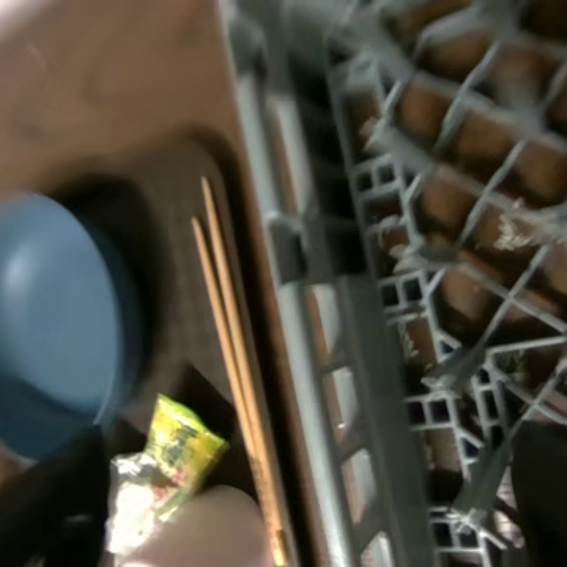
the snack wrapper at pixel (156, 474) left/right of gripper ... left
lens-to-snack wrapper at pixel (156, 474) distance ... 37 centimeters
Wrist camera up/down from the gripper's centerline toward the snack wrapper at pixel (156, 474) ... down
